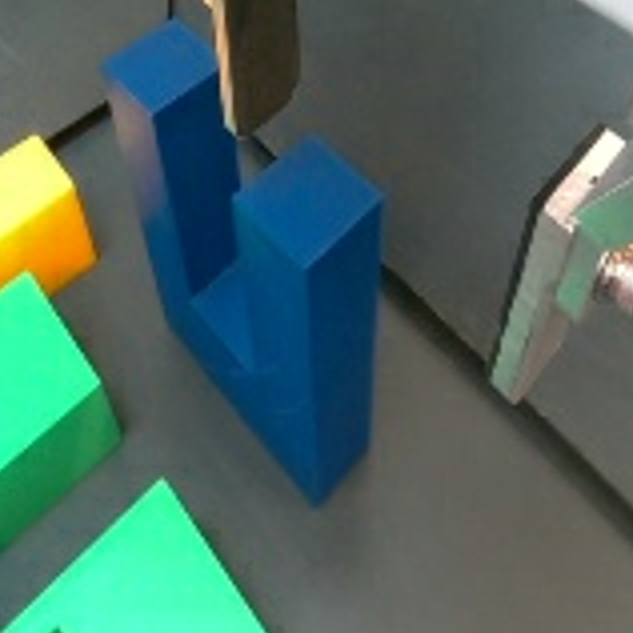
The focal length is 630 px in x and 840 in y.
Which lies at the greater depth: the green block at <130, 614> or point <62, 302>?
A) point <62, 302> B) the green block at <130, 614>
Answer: A
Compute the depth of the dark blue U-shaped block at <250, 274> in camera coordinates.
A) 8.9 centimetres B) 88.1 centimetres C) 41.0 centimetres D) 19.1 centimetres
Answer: D
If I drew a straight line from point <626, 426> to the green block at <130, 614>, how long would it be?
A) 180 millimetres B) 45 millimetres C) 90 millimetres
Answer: A
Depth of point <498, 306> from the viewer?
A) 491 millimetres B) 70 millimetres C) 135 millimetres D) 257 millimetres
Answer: D
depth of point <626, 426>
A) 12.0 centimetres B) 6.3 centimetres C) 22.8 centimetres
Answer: C
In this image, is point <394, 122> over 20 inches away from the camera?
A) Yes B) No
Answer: B
